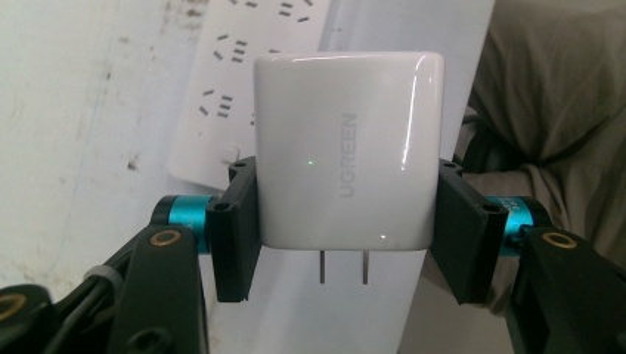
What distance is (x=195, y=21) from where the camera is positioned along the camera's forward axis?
260mm

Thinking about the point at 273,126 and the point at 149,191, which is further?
the point at 149,191

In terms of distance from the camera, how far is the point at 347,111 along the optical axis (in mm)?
84

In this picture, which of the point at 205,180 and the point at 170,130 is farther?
the point at 170,130

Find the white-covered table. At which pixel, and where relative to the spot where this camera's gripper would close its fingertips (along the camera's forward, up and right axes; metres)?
(81,111), offset (0.148, 0.056, -0.199)

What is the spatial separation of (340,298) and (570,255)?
226 millimetres

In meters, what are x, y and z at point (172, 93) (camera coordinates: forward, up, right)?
(0.262, 0.068, -0.116)

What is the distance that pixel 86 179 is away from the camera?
0.262 m

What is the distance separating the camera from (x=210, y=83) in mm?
234

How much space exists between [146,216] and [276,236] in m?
0.216

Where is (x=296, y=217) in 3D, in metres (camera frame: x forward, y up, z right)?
(0.090, -0.011, -0.005)

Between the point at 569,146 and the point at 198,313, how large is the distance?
0.523 m

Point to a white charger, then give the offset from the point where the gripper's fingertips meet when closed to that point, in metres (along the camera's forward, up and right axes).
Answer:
[344, 148], offset (-0.026, 0.010, -0.001)

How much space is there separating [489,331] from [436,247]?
1.071 m

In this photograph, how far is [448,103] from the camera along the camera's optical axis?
0.269 m

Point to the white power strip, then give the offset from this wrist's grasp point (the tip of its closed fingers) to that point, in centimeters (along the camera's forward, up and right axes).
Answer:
(222, 95), offset (12.3, 6.2, -7.6)

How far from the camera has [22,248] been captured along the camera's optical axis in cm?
26.3

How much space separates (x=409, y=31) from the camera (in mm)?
266

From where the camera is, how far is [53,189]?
26.2 centimetres
